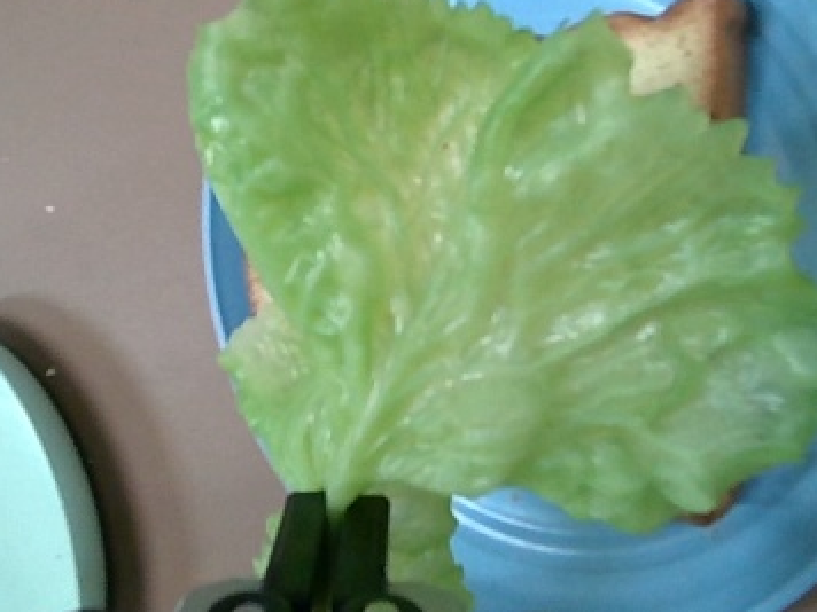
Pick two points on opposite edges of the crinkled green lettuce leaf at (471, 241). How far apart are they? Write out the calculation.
Real span ≈ 7.9 cm
Endpoints: (271, 297), (762, 160)
Apparent span = √((762 - 271)² + (297 - 160)²) = 510 px
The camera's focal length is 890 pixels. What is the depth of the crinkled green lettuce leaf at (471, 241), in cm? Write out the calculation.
Depth = focal length × real span / apparent span = 890 × 7.9 / 510 = 13.8 cm
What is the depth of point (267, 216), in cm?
13.8
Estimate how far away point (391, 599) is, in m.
0.121
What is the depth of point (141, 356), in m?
0.348
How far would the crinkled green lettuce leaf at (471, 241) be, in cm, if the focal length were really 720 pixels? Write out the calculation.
Depth = focal length × real span / apparent span = 720 × 7.9 / 510 = 11.2 cm
